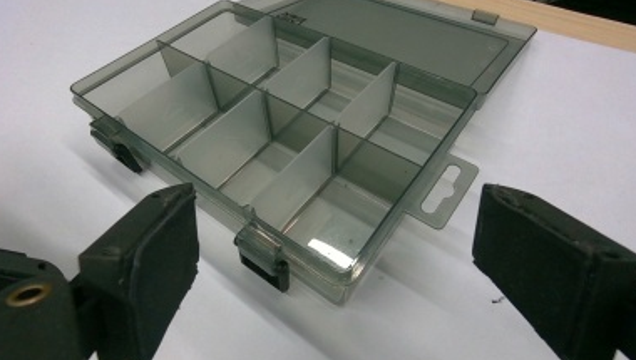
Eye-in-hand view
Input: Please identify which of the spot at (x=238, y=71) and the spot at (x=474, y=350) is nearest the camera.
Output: the spot at (x=474, y=350)
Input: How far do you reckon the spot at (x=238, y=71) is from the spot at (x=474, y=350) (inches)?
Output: approx. 8.3 inches
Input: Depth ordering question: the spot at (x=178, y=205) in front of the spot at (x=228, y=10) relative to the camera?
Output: yes
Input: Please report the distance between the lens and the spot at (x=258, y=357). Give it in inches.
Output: approx. 6.1 inches
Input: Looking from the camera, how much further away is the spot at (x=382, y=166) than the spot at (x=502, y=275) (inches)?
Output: approx. 3.8 inches
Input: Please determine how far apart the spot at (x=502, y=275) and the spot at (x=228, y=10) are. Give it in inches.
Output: approx. 10.3 inches
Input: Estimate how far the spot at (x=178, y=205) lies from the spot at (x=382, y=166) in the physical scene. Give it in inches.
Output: approx. 4.6 inches
